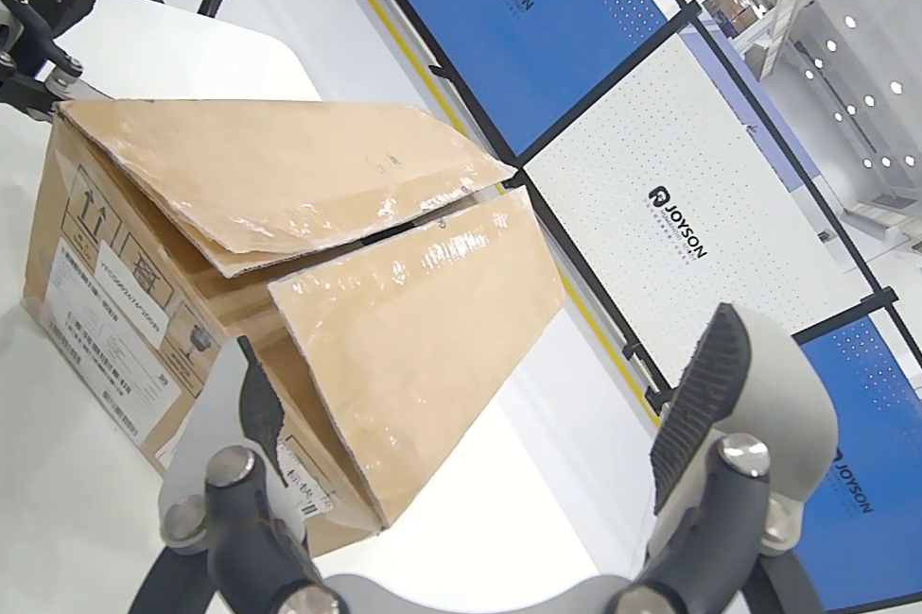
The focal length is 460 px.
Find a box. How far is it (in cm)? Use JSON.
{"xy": [387, 289], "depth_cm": 24.3}
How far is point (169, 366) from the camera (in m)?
0.227
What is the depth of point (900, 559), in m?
2.052
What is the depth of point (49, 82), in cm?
19.1
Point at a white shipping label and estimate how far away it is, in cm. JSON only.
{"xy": [147, 316], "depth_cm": 21.8}
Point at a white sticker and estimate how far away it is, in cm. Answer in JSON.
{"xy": [84, 323], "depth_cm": 24.6}
